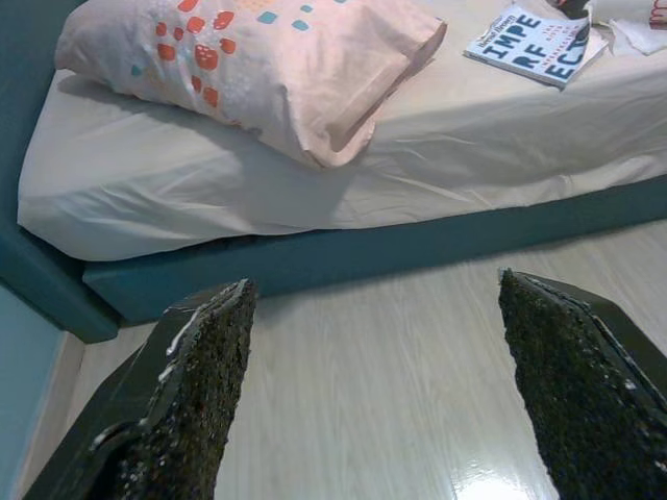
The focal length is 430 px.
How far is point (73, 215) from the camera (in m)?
0.691
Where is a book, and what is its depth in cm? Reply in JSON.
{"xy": [532, 46], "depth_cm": 71.2}
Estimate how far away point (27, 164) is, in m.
0.719
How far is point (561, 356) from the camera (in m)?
0.079
